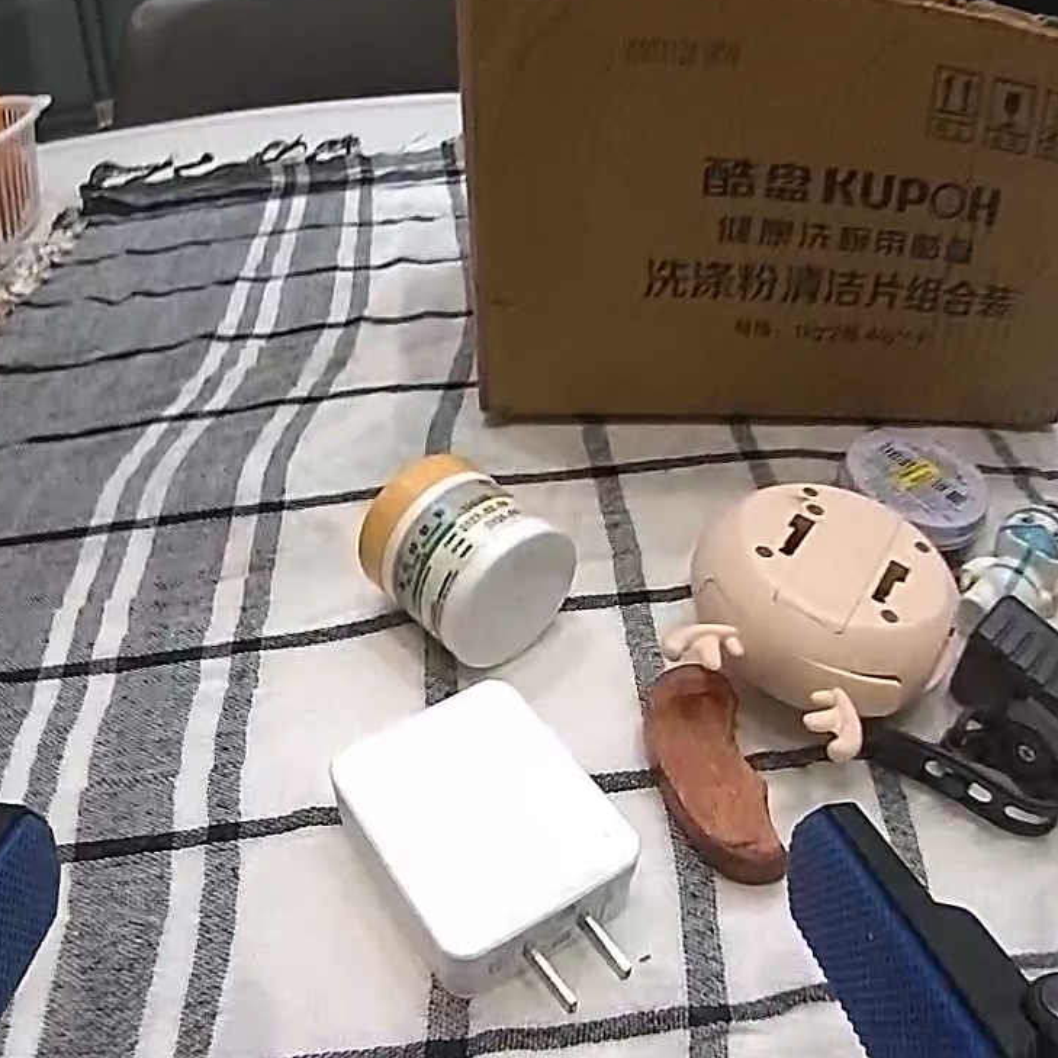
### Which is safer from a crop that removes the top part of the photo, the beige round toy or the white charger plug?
the white charger plug

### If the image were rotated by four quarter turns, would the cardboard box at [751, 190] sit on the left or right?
right

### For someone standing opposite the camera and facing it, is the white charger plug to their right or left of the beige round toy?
right

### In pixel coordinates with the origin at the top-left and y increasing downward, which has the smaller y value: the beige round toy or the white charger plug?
the beige round toy

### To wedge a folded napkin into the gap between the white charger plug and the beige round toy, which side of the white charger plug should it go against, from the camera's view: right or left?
right

